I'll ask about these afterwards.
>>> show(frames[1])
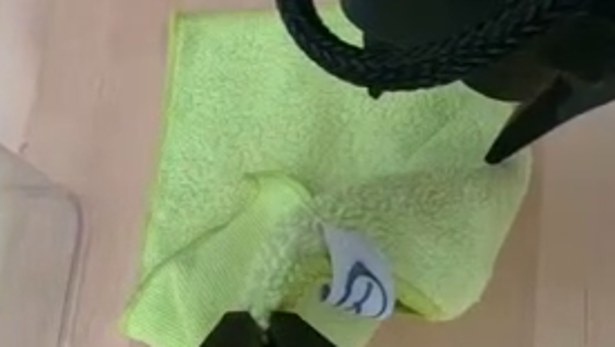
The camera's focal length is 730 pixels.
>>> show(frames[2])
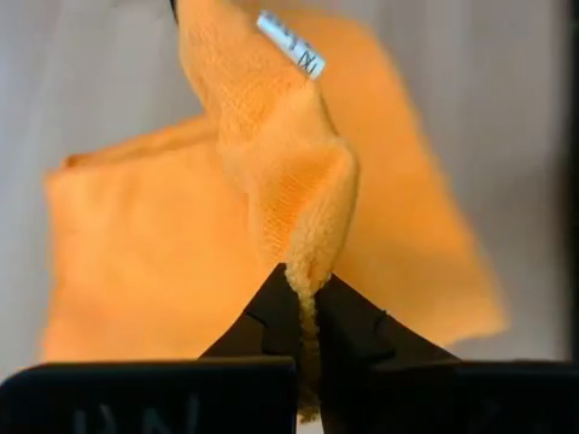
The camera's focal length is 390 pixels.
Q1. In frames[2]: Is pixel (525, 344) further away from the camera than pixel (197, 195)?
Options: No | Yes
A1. No

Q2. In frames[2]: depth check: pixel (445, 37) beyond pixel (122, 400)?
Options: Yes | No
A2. Yes

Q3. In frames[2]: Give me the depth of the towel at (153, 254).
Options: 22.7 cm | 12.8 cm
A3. 22.7 cm

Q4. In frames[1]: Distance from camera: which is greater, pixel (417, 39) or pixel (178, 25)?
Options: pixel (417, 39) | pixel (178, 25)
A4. pixel (178, 25)

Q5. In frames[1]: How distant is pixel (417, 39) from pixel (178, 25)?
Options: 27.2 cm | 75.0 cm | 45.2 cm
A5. 27.2 cm

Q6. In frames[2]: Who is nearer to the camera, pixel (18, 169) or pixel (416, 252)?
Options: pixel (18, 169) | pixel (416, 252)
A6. pixel (416, 252)

